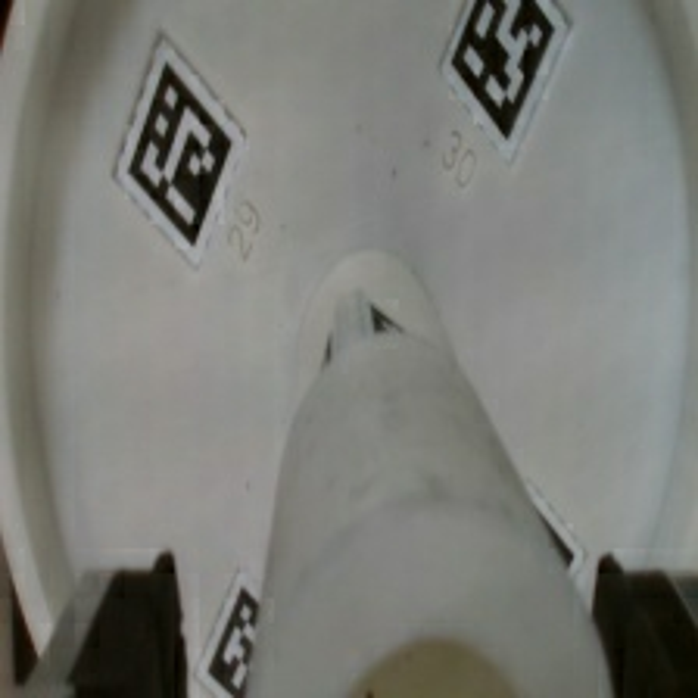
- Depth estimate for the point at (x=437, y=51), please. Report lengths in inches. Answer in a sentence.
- The estimated depth of the point at (x=437, y=51) from the camera is 5.3 inches.
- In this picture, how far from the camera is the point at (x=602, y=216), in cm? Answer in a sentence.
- The point at (x=602, y=216) lies at roughly 14.2 centimetres from the camera.
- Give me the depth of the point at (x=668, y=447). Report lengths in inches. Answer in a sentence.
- The estimated depth of the point at (x=668, y=447) from the camera is 6.0 inches.
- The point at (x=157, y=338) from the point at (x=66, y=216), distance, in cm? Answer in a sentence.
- The direct distance between the point at (x=157, y=338) and the point at (x=66, y=216) works out to 2.9 centimetres.
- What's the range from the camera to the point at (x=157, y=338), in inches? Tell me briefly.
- The point at (x=157, y=338) sits 5.6 inches from the camera.
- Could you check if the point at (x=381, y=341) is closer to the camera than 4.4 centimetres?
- no
